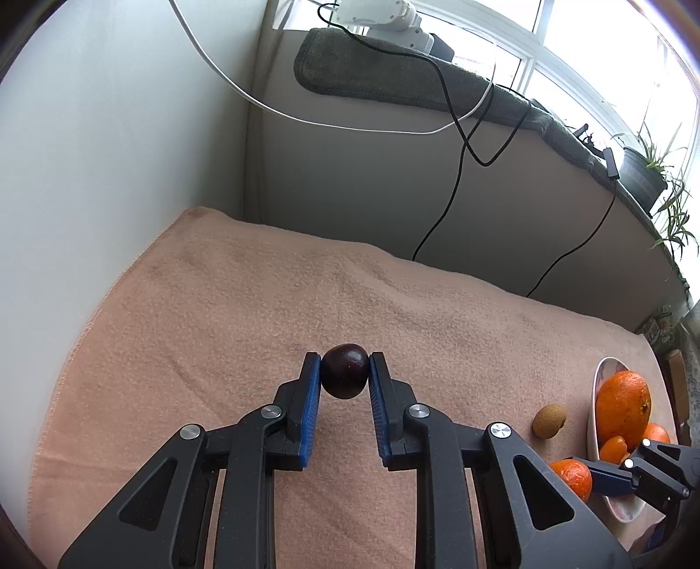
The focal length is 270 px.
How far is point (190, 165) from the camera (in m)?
0.197
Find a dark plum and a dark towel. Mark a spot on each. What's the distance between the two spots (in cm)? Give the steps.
Dark plum: at (344, 371), depth: about 11.0 cm
Dark towel: at (394, 83), depth: about 23.1 cm
Difference across the image: about 27.0 cm
Depth difference = 23.1 - 11.0 = 12.1 cm
Total distance = sqrt(difference across the image^2 + depth difference^2) = sqrt(27.0^2 + 12.1^2) = 29.6 cm
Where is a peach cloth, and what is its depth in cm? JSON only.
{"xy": [228, 315], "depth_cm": 15.5}
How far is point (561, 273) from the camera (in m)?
0.373
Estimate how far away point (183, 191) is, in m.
0.200
